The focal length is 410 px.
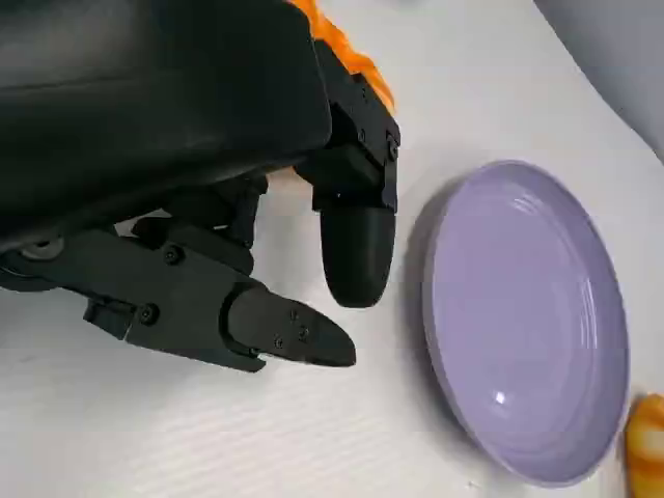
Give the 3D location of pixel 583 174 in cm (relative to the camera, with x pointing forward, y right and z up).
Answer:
(36.1, 21.9, 6.8)

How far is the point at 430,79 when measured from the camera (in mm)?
278

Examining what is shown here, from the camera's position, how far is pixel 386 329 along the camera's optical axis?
0.22 metres

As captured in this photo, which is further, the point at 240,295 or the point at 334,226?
the point at 334,226

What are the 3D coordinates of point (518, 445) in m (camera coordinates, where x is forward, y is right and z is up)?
(0.244, 0.109, -0.118)

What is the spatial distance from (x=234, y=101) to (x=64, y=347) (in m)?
0.13

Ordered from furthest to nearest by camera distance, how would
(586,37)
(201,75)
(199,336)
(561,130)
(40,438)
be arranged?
(586,37) → (561,130) → (40,438) → (199,336) → (201,75)

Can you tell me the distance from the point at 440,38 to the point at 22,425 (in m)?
0.32

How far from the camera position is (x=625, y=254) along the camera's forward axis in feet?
1.22

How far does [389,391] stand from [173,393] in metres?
0.11

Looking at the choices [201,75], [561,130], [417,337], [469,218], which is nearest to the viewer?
[201,75]

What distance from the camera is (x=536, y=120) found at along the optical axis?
13.30 inches

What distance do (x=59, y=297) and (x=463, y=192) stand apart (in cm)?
21.4

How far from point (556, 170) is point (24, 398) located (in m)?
0.37

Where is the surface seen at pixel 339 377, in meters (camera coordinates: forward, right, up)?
(0.200, 0.001, -0.062)

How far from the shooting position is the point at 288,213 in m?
0.20

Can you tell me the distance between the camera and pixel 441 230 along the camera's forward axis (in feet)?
0.72

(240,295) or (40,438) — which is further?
(40,438)

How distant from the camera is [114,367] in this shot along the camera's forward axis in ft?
0.50

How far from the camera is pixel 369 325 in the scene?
0.706 ft

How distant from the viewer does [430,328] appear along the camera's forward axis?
211mm

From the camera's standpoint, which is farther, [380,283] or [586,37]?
[586,37]

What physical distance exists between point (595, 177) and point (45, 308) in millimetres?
419
